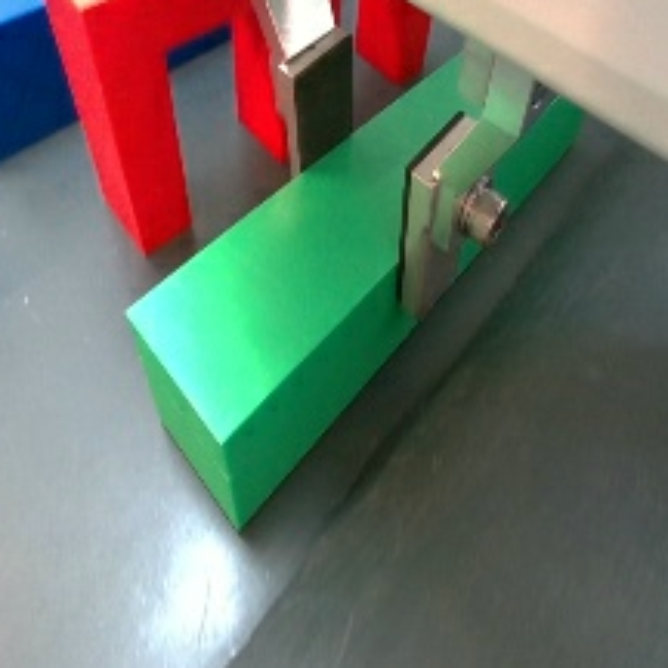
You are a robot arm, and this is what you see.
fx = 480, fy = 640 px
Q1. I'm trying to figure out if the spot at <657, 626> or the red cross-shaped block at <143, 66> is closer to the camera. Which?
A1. That would be the spot at <657, 626>.

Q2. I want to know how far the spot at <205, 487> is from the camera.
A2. It's 0.137 m away.

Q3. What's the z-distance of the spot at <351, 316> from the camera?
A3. Maybe 0.120 m.

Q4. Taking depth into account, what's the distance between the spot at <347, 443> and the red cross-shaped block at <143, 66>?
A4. Close to 0.101 m.

